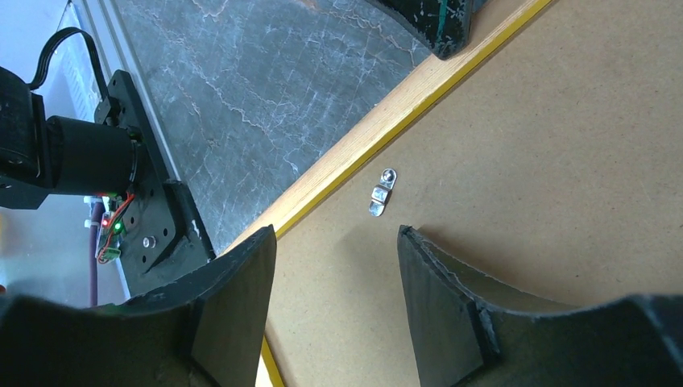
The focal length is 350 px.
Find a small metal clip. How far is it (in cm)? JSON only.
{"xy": [380, 195], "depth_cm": 16.5}
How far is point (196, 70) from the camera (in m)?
0.283
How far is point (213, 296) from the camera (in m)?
0.077
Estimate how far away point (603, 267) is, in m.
0.117
